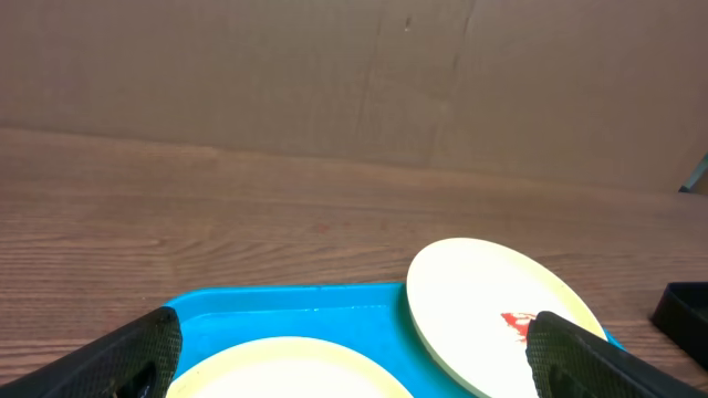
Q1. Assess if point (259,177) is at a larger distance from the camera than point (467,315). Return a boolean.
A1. true

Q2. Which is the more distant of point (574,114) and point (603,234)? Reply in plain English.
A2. Of point (574,114) and point (603,234), the one farther from the camera is point (574,114).

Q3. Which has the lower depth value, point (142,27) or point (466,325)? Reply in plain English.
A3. In the depth comparison of point (142,27) and point (466,325), the closer one is point (466,325).

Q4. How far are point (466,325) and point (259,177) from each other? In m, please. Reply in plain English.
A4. distance from point (466,325) to point (259,177) is roughly 0.344 m

